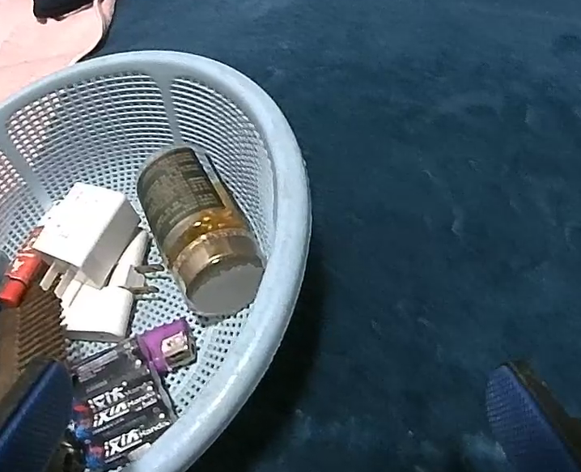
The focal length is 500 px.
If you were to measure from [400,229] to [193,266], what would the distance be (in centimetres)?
10.4

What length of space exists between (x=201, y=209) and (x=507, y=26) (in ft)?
0.907

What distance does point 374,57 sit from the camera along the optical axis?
33.4 centimetres

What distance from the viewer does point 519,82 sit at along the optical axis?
291 millimetres

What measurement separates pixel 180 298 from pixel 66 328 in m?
0.061

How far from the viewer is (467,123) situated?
0.917 feet

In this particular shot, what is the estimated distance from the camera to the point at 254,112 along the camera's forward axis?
0.205 metres

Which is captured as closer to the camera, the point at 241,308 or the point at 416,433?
the point at 416,433

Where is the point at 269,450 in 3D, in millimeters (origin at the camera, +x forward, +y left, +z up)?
(193, 8, -89)

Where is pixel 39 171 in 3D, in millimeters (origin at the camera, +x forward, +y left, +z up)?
(294, 164, 42)

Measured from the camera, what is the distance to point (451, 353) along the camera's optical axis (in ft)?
0.662

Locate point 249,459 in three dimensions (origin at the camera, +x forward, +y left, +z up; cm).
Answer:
(19.2, 1.6, -9.3)

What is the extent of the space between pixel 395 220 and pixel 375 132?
6.7cm

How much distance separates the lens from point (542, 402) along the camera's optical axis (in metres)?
0.088

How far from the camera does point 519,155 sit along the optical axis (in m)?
0.257

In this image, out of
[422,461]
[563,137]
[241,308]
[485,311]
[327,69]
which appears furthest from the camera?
[327,69]

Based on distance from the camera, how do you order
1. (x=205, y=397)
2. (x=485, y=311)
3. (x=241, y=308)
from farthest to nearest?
(x=241, y=308)
(x=485, y=311)
(x=205, y=397)

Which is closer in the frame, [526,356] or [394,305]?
[526,356]

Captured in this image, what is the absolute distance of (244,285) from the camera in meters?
0.221

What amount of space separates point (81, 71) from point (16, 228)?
0.372ft

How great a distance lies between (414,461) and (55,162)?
27.2cm

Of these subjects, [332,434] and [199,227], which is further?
[199,227]

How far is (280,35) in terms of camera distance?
376mm
